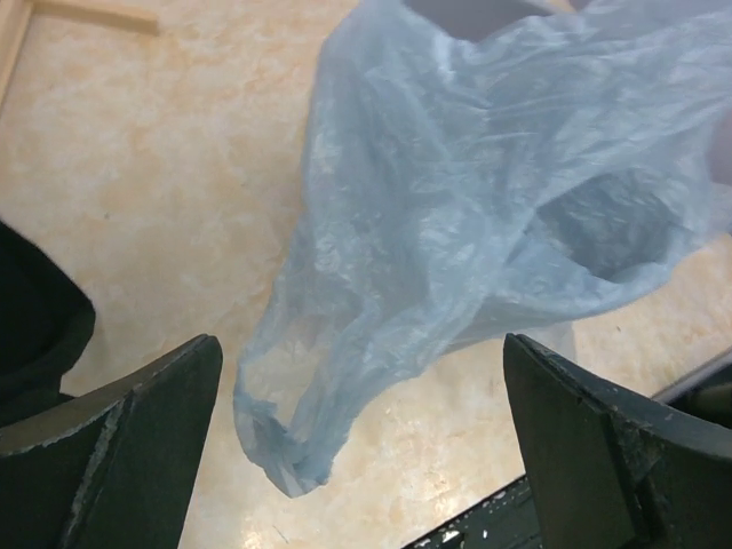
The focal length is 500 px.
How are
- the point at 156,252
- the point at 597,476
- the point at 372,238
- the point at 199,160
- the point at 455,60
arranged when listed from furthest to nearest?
the point at 199,160
the point at 156,252
the point at 455,60
the point at 372,238
the point at 597,476

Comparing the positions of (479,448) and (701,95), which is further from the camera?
(479,448)

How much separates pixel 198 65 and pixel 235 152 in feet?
0.420

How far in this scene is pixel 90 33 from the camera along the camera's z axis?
1.844ft

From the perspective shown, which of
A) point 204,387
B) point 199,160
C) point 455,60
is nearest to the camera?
point 204,387

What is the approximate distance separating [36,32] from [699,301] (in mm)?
879

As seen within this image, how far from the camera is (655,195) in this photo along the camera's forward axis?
0.298 meters

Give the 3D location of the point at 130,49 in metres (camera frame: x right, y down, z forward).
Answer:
(-0.274, -0.262, 0.568)

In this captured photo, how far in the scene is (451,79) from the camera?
255 mm

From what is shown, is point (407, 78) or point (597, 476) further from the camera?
point (407, 78)

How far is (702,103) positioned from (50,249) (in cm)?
51.6

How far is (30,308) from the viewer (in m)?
0.412

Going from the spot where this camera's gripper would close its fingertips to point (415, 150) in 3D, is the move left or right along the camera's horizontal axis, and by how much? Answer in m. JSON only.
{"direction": "right", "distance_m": 0.024}

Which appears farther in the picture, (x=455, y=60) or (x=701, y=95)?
(x=455, y=60)

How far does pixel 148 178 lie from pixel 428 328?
0.422 metres

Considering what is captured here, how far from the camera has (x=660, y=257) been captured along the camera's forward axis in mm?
293

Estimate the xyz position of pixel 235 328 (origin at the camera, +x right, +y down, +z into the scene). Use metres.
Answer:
(-0.128, 0.053, 0.482)

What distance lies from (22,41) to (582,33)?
0.569m

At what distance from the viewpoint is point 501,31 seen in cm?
27.4

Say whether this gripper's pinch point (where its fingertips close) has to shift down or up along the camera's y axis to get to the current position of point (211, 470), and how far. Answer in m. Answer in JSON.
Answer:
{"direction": "down", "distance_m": 0.153}

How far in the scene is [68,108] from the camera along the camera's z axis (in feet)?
1.706

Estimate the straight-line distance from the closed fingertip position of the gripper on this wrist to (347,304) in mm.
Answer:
72

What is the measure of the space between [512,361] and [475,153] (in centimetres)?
12.4

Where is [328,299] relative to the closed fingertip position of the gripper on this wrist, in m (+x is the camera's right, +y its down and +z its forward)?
(-0.016, -0.008, 0.075)

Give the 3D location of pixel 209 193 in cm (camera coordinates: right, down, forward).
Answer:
(-16.8, -8.6, 52.8)

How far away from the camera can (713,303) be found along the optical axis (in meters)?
0.665

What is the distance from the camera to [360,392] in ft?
0.666
